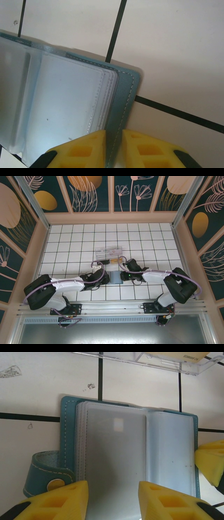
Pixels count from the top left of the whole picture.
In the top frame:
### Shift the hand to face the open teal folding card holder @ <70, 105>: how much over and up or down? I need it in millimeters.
Left 31 mm, up 18 mm

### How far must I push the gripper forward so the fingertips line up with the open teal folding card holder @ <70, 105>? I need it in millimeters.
Approx. 11 mm

